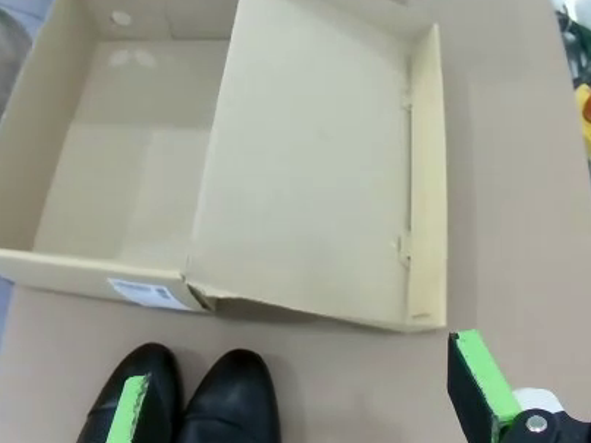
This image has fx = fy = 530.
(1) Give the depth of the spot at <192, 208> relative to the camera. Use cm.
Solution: 52.8 centimeters
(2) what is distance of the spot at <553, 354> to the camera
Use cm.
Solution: 45.0 centimeters
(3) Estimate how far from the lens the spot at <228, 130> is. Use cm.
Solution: 41.9 centimeters
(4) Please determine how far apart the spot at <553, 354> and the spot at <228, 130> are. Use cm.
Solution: 35.8 centimeters
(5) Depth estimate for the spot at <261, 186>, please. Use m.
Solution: 0.420 meters
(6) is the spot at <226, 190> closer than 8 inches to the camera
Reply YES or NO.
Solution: NO
